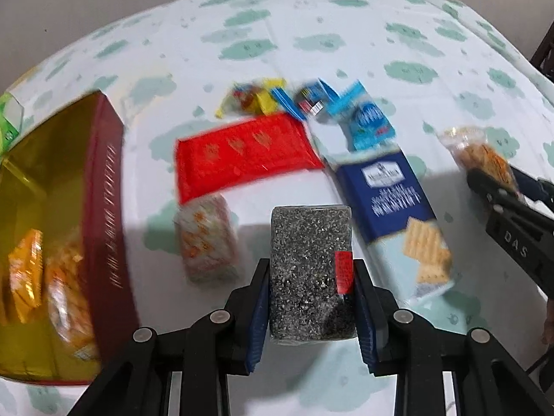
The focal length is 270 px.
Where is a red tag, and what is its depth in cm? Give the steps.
Pixel: (343, 257)
Edges: (343, 251), (345, 294)
Span in pixels = √((345 - 343)² + (294 - 251)²) = 43 px
Actual span ≈ 1.9 cm
Distance = focal length · actual span / span in pixels = 270 · 1.9 / 43 = 11.9 cm
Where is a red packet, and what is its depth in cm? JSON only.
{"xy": [262, 146], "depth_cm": 18.9}
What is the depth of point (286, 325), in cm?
10.0
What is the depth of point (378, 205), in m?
0.169
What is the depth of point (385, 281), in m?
0.151
